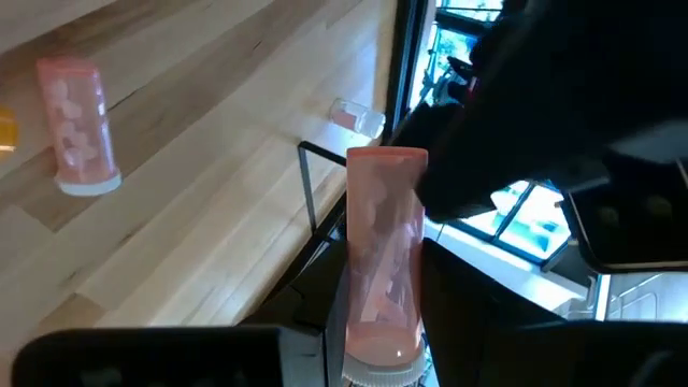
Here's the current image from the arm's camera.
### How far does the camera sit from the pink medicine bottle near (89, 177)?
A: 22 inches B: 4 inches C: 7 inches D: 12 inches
C

